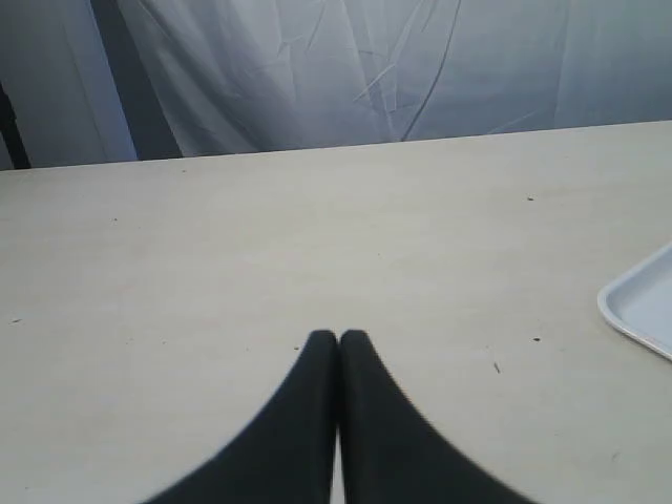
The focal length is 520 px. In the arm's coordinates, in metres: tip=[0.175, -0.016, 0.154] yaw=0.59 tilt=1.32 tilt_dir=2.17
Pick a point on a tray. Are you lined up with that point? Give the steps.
Tray: at (643, 305)
Where the gripper would land if lowered straight down: below the picture
Gap right in the picture ≈ 0.221 m
Gap up in the picture ≈ 0.208 m
Picture right, in the arm's axes = (cos(yaw), sin(yaw)) = (cos(0.59), sin(0.59)) = (0.831, 0.556)
Picture up, in the arm's axes = (-sin(yaw), cos(yaw)) = (-0.556, 0.831)
Move = gap right × picture right + gap up × picture up = 0.221 × (0.831, 0.556) + 0.208 × (-0.556, 0.831) = (0.068, 0.296) m
Target = tip + move = (0.175, -0.016) + (0.068, 0.296) = (0.243, 0.280) m
Length of the move = √(0.068² + 0.296²) = 0.304 m
Lined up (within 0.02 m)? 0.304 ≥ 0.02, so no
